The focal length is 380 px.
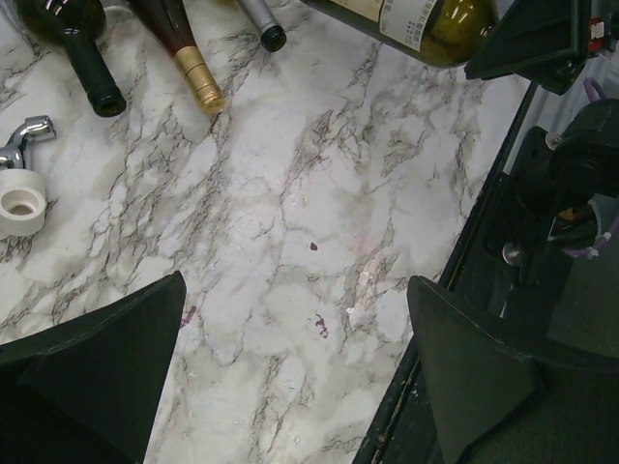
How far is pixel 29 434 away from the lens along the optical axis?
2.72 inches

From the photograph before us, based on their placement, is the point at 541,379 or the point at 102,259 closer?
the point at 541,379

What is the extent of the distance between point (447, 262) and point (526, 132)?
229mm

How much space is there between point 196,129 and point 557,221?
1.501ft

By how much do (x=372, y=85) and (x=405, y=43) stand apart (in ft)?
0.46

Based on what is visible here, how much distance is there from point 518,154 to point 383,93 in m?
0.20

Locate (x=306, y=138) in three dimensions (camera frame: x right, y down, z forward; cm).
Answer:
(-0.8, -11.3, 43.7)

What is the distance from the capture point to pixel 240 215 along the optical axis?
398 mm

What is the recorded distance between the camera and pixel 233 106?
16.86 inches

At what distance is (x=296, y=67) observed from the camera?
0.46 metres

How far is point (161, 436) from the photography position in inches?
13.09

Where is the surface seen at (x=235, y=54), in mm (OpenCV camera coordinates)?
(-91, -216, 446)

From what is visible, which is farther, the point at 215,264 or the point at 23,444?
the point at 215,264

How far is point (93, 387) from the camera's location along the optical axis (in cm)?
8.8

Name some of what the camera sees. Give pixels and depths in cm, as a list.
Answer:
- held bottle (426, 19): 31.1 cm

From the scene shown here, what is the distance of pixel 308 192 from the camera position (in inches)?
16.54

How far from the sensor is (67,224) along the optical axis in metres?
0.36

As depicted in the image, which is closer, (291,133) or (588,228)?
(291,133)
